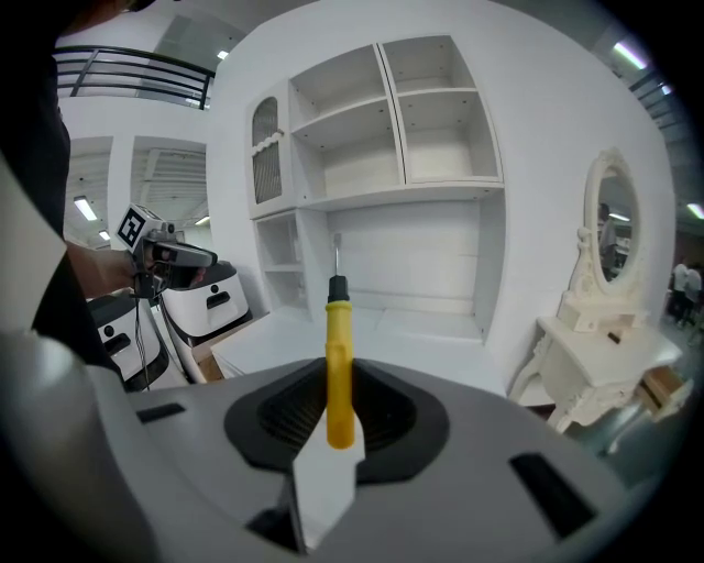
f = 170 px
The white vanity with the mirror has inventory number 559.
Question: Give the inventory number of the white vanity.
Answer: The white vanity's inventory number is 559.

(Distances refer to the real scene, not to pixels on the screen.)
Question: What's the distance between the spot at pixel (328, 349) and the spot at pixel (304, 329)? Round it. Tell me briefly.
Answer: Roughly 25 inches.

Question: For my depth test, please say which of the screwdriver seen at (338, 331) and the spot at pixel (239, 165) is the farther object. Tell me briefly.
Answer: The spot at pixel (239, 165) sits farther back.

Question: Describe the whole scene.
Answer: A gripper is in the foreground with a yellow-handled tool upright at its centre, facing a white shelving unit against a white wall. To the right is an ornate white vanity with a mirror and an open drawer, and to the left are white and black containers and another handheld device with a square marker on it. Railings and ceiling lights are visible in the background.

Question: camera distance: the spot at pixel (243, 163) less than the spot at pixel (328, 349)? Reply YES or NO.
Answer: NO.

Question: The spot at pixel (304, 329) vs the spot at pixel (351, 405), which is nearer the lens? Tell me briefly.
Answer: The spot at pixel (351, 405) is nearer.

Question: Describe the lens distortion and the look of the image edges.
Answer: Strong fisheye distortion with dark corners

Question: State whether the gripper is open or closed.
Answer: Closed on the yellow handle

